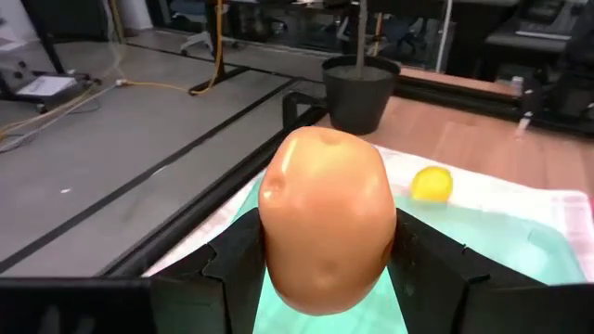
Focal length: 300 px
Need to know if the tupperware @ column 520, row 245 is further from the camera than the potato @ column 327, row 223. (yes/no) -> yes
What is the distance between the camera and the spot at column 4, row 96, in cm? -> Its depth is about 256.1 centimetres.
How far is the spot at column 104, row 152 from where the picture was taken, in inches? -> Around 74.1 inches.
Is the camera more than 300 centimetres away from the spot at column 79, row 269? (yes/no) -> no
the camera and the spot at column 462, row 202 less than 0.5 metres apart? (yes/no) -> yes
